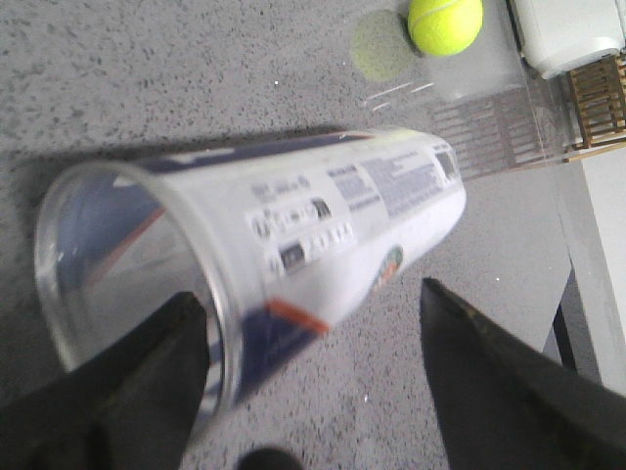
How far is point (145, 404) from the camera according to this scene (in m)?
0.08

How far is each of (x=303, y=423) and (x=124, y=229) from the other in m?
0.13

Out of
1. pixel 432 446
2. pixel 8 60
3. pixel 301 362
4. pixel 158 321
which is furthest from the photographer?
pixel 432 446

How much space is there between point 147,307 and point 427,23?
0.35m

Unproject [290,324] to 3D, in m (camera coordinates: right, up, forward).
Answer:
(-0.007, -0.033, 0.141)

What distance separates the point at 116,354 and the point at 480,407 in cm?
6.6

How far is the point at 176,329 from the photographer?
0.10m

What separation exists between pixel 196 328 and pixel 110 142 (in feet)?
0.32

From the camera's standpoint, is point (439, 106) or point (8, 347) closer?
point (8, 347)

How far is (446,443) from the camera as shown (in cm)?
10.3

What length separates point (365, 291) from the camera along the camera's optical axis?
180 mm

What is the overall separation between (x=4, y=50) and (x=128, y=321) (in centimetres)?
9.6

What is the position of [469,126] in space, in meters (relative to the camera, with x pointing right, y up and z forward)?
(0.178, 0.098, 0.548)

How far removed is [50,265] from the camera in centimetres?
14.7

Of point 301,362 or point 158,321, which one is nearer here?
point 158,321

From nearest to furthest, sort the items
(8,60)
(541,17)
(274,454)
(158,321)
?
(158,321) < (8,60) < (274,454) < (541,17)

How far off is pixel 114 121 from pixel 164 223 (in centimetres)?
4.2

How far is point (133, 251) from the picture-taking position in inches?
6.72

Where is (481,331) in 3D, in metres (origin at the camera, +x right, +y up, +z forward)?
(0.032, -0.022, 0.091)

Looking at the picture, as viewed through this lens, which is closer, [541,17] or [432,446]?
[432,446]

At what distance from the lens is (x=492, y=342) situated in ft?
0.29

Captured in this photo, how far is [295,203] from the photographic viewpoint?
15.0 cm

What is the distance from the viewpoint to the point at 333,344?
259 mm
